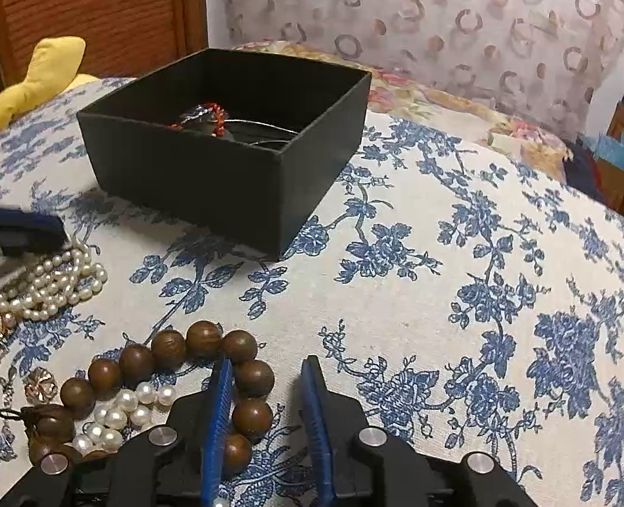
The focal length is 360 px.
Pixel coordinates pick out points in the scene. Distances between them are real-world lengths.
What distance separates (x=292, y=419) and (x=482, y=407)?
0.076 meters

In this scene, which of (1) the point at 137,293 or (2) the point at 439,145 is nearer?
(1) the point at 137,293

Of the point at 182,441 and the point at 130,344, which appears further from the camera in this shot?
the point at 130,344

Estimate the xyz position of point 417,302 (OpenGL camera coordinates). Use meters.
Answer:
(0.048, -0.021, -0.156)

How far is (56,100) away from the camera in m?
0.317

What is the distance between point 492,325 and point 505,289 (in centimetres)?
2.7

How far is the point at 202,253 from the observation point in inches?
6.49

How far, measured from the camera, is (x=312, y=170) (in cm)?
16.3

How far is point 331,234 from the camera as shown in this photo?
0.181 metres

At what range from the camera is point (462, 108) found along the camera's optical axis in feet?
3.624

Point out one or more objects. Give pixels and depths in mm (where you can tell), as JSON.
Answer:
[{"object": "rose-gold charm", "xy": [39, 383], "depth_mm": 106}, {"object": "brown wooden bead bracelet", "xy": [167, 347]}, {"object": "yellow plush toy", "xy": [45, 68], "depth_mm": 439}, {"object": "black open box", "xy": [207, 178], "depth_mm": 147}, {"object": "white pearl strand", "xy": [52, 289]}]

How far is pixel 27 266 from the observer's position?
0.144 m

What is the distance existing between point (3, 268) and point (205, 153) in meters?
0.136

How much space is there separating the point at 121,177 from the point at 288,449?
16.1 centimetres

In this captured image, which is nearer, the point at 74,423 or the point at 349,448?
the point at 349,448

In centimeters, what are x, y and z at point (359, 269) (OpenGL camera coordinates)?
(2.2, -0.7, -16.6)

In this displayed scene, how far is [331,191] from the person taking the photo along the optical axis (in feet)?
0.676

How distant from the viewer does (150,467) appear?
5.9 cm
